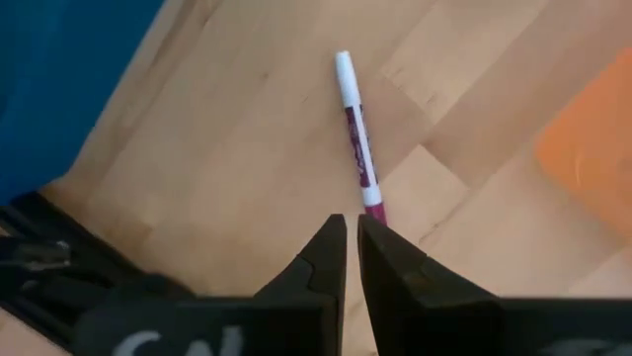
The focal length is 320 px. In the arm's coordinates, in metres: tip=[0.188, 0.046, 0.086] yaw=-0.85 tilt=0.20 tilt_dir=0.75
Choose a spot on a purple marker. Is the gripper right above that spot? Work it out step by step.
Purple marker: at (357, 148)
Going straight down, the gripper lands at: (335, 181)
Error right in the picture ≈ 0.013 m
Error up in the picture ≈ 0.022 m
Picture right, in the arm's axes = (cos(yaw), sin(yaw)) = (cos(-0.85), sin(-0.85)) = (0.660, -0.751)
Picture up, in the arm's axes = (-sin(yaw), cos(yaw)) = (0.751, 0.660)
Move = error right * picture right + error up * picture up = 0.013 * (0.660, -0.751) + 0.022 * (0.751, 0.660) = (0.025, 0.005) m
Target = tip + move = (0.188, 0.046) + (0.025, 0.005) = (0.213, 0.051) m
Length of the move = sqrt(0.025^2 + 0.005^2) = 0.025 m
Lined up (within 0.02 m)? 0.025 >= 0.02, so no
